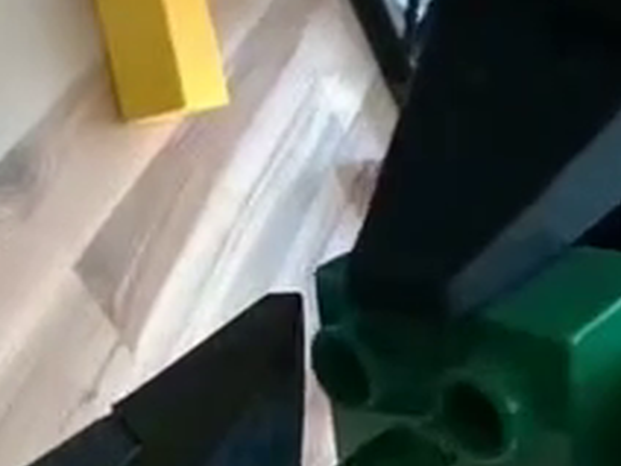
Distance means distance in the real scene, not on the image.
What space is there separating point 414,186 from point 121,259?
0.260 metres

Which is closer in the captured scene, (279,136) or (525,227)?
(525,227)

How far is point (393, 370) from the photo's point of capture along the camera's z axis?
9.5 cm

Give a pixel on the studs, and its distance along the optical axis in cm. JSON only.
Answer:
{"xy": [358, 379], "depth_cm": 9.8}

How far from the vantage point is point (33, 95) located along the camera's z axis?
320mm

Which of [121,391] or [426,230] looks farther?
[121,391]

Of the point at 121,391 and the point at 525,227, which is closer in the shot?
the point at 525,227

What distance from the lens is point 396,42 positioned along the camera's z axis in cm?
57.1

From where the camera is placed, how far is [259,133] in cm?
44.1

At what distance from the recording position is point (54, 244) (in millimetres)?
318

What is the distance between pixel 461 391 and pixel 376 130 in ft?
1.551

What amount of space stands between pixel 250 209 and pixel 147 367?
0.101 metres

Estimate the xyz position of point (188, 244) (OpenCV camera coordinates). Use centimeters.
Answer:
(-4.7, 0.4, 38.2)

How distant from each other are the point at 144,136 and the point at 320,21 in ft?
0.588

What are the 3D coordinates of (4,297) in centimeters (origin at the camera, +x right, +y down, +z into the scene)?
(-9.2, 1.9, 29.7)

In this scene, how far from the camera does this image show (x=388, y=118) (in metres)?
0.574

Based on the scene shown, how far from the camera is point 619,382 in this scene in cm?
8.9

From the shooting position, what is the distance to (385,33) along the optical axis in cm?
56.8
